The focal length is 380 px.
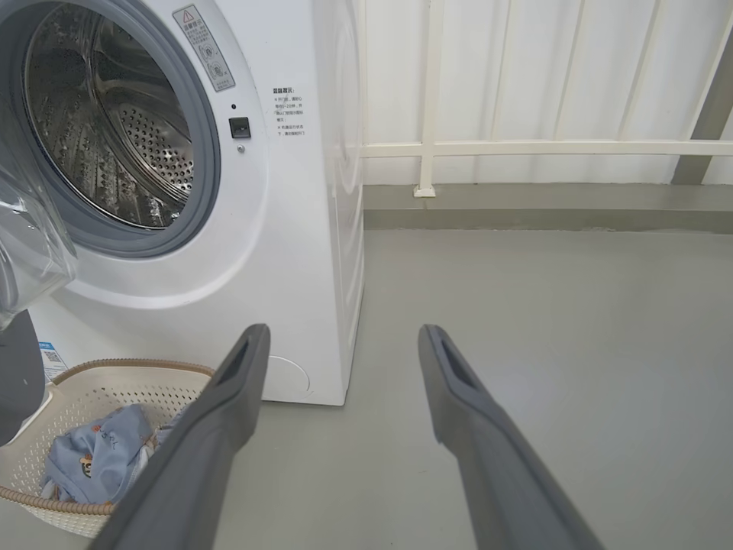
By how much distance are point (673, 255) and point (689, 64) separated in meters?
0.560

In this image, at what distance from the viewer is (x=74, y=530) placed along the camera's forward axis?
399mm

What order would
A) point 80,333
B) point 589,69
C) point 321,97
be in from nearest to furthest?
point 321,97, point 80,333, point 589,69

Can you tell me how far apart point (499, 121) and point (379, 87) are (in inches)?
15.24

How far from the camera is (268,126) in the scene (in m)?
0.376

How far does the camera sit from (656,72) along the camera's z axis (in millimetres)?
1117

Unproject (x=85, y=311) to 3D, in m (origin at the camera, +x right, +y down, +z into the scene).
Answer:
(-0.432, 0.056, 0.538)

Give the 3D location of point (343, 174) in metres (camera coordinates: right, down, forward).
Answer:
(-0.033, -0.134, 0.506)

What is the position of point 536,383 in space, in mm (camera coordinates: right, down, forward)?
(289, 186, 681)

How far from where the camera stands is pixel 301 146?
1.261 ft

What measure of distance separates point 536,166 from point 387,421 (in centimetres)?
109.3

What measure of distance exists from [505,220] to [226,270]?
3.132ft

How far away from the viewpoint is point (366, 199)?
1268 millimetres

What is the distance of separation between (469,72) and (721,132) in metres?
0.797

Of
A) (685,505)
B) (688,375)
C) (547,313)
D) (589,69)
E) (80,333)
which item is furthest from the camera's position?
(589,69)

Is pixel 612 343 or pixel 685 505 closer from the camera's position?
pixel 685 505

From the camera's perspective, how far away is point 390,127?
122.6 cm

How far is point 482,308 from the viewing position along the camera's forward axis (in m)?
0.869

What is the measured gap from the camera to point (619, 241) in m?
1.123

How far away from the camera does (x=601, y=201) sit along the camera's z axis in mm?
1213

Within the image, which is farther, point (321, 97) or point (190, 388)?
point (190, 388)

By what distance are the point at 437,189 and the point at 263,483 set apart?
1097mm

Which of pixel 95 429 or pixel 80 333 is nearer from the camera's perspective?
pixel 95 429
